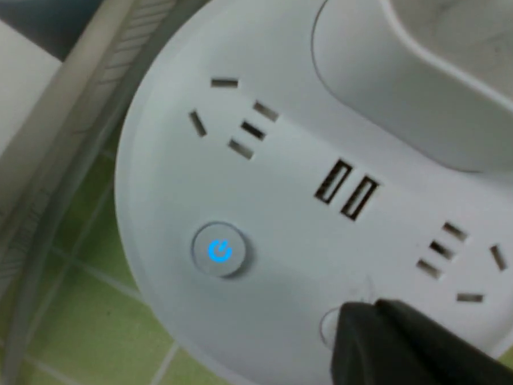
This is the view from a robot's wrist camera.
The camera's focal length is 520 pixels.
How wide do my fingers need to spread to hold the round button @ 219,246? Reply in plain English.
Answer:
Roughly 1.5 cm.
